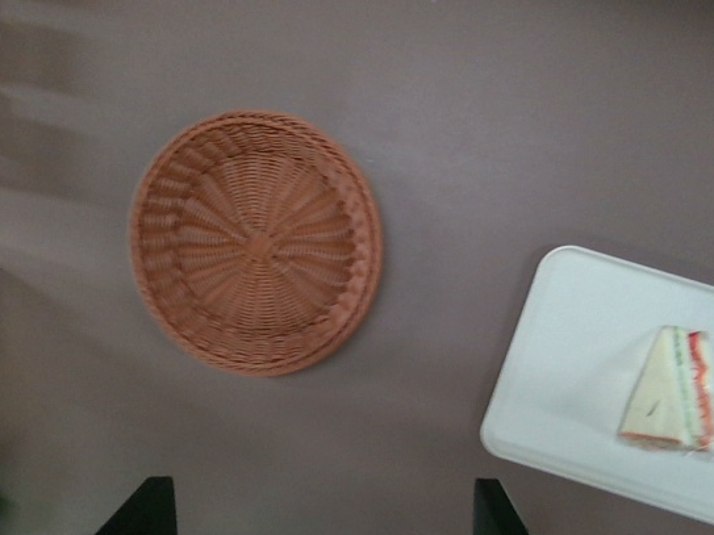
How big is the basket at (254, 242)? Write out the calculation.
True span ≈ 29.0 cm
Edge pixels: (256, 112), (256, 375)
Span in pixels = 375 - 112 = 263 px
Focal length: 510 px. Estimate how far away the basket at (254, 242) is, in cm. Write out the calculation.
Depth = focal length * true span / span in pixels = 510 * 29.0 / 263 = 56.2 cm
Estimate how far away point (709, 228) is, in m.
0.561
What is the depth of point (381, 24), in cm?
56.7
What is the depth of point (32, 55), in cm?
61.8
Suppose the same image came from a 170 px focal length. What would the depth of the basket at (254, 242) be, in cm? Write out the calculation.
Depth = focal length * true span / span in pixels = 170 * 29.0 / 263 = 18.7 cm
